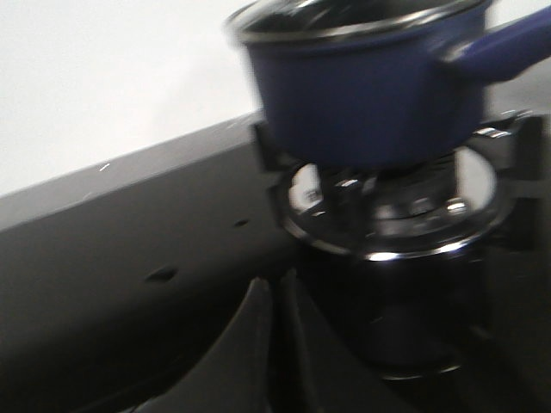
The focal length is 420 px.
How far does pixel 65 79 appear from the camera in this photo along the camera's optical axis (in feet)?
1.473

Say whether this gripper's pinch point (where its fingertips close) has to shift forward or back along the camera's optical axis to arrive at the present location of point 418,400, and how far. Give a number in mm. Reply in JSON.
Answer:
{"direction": "forward", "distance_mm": 88}

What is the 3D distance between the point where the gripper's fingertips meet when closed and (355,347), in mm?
136

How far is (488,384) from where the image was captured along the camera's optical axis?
0.668 ft

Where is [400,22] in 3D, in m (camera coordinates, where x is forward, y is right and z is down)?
(0.196, 0.057, -0.076)

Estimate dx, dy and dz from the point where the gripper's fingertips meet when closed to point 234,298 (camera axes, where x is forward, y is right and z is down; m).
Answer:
(0.166, -0.027, 0.039)

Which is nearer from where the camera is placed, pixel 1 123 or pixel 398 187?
pixel 398 187

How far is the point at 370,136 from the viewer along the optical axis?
0.239 m

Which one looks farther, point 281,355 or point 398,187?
point 398,187

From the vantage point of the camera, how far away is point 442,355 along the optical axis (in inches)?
8.68

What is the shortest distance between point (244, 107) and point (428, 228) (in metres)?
0.323

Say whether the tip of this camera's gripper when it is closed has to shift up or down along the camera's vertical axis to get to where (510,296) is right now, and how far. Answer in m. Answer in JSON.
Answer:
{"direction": "down", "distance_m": 0.027}

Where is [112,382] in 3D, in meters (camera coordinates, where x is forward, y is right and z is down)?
(0.247, -0.094, 0.111)

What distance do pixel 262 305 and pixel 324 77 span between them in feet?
0.515

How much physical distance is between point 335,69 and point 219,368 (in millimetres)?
178

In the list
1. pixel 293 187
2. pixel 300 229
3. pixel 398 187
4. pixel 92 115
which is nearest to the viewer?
pixel 398 187

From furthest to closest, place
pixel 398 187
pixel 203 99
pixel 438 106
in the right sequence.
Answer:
1. pixel 203 99
2. pixel 398 187
3. pixel 438 106

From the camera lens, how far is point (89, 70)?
17.88 inches

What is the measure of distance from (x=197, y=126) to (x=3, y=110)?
8.01 inches

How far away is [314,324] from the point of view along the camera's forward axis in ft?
0.286

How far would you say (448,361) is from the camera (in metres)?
0.217

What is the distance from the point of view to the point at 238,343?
79mm

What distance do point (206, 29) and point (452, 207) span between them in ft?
1.100

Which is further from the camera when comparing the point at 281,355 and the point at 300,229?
the point at 300,229

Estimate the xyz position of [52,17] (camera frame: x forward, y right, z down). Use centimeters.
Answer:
(41.9, -21.9, -16.8)

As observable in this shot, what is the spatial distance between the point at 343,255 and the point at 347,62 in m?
0.135

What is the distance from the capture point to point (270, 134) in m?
0.287
